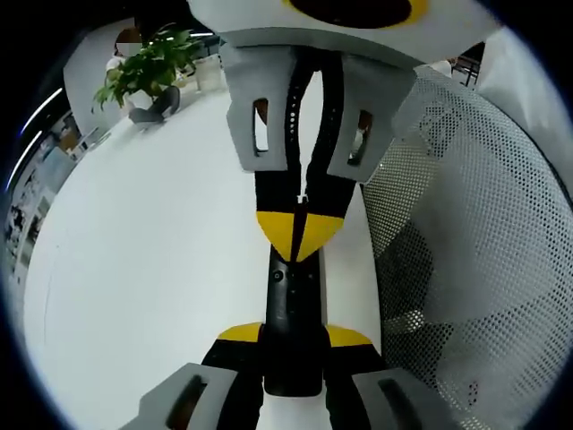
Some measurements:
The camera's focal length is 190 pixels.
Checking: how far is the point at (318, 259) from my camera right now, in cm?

around 16 centimetres

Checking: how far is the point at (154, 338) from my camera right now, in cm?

around 12 centimetres

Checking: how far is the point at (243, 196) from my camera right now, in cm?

around 20 centimetres

